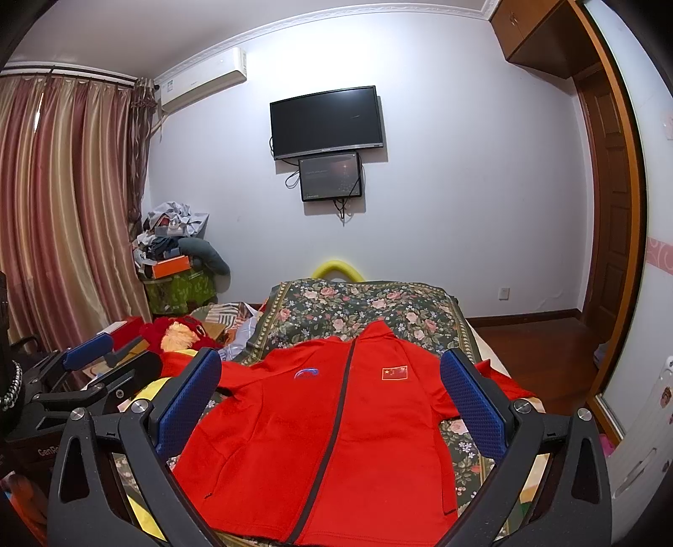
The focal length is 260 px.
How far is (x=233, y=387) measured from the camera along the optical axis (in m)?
0.564

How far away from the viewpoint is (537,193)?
132.9 cm

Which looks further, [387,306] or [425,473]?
[387,306]

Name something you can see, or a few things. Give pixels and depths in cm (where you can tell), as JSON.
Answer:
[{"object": "curtain", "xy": [63, 211]}, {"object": "red zip jacket", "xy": [337, 429], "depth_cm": 41.4}, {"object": "floral bedspread", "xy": [370, 303], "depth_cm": 95.9}]

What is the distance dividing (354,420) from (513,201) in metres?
1.750

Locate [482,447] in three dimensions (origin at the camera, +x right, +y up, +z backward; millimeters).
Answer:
(54, -59, -64)

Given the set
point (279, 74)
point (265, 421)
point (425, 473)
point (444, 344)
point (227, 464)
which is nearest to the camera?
point (425, 473)

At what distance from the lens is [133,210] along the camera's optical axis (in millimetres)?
1703

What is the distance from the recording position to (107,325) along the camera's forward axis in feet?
4.392

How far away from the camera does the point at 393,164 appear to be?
151.1 centimetres

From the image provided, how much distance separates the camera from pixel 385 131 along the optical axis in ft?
4.760

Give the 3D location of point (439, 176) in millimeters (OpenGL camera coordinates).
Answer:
(712, 656, -1474)

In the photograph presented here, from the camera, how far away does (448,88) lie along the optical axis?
4.127 feet

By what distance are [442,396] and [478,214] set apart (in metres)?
1.439

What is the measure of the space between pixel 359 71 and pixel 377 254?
1305mm

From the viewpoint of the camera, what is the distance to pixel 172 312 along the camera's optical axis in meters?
1.625

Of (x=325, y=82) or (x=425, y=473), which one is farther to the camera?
(x=325, y=82)

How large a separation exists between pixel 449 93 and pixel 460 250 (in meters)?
1.099
